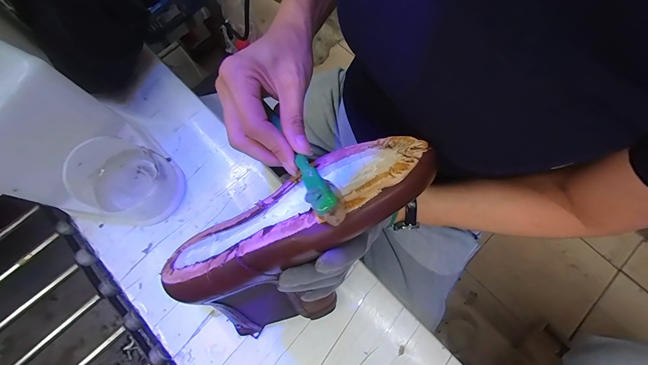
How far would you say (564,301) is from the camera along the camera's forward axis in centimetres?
110.2

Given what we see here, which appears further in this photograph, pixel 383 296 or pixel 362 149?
pixel 383 296

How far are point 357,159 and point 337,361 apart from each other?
24.3 centimetres

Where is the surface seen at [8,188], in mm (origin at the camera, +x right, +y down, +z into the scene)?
(-315, 6, 290)

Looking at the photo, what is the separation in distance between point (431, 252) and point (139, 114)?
480 mm

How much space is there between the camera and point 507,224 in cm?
29.4

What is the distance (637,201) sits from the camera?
0.767 ft

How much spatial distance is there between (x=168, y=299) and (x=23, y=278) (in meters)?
0.231

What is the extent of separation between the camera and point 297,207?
0.216 metres

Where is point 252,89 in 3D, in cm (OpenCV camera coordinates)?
(-5.1, -6.6, 20.7)

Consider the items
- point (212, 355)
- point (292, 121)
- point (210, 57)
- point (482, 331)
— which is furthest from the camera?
point (210, 57)

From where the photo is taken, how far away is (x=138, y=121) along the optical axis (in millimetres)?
426

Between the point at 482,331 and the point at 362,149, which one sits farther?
the point at 482,331

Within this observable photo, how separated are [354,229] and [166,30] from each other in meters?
0.777

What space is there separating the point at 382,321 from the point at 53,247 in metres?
0.463

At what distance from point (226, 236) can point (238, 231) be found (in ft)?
0.046

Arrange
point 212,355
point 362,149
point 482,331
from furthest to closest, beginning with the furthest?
point 482,331 → point 212,355 → point 362,149

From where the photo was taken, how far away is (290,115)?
216mm

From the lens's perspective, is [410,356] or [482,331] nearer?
[410,356]

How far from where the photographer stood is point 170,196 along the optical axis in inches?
14.55

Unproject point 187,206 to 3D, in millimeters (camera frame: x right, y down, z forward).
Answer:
(-183, 32, 389)

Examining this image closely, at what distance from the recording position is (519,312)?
107.1 centimetres

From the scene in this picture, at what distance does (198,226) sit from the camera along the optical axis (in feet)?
1.247
